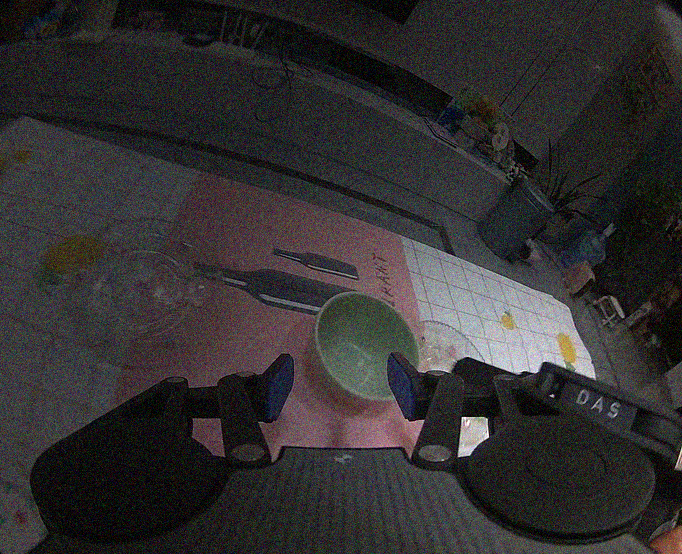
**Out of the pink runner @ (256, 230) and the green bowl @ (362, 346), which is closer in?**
The green bowl is in front.

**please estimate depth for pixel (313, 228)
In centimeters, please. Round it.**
38 centimeters, roughly.

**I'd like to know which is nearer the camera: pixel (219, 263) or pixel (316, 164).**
Pixel (219, 263) is nearer the lens.

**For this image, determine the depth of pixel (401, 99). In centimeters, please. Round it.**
I'd estimate 139 centimeters.

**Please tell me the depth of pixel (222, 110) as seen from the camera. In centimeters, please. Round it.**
About 109 centimeters.

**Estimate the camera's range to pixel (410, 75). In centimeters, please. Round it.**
Around 128 centimeters.

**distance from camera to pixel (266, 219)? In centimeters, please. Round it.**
That's 36 centimeters.

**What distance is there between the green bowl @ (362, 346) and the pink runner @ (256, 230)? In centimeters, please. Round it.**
Estimated: 17 centimeters.

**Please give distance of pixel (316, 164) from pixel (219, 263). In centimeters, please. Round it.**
About 108 centimeters apart.

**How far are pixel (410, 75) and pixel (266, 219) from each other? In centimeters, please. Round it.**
I'd say 138 centimeters.

